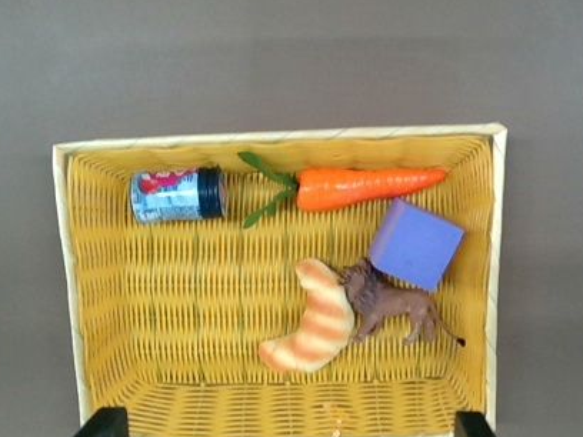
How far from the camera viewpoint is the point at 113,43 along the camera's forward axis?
1.762ft

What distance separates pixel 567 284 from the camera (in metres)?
0.533

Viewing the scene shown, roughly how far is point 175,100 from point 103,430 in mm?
440

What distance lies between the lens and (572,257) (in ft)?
1.737

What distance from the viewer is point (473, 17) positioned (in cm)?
50.8

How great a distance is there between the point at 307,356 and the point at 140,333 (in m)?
0.174

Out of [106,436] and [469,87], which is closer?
[106,436]

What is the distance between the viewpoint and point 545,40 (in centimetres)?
50.5

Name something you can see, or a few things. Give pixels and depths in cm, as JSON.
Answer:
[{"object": "yellow basket", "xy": [275, 143], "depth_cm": 47.8}]

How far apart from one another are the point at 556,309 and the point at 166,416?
402 millimetres

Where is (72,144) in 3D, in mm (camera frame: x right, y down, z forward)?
(-184, -62, 481)

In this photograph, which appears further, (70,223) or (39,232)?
(39,232)

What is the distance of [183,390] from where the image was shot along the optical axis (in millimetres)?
570

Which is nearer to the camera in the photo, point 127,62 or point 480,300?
point 480,300

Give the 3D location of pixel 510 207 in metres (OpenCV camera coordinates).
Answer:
(0.215, -0.011, 0.528)

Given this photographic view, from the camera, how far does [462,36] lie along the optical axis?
51.1cm

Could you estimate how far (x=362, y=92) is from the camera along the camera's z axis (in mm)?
525

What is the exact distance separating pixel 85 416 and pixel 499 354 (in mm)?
406
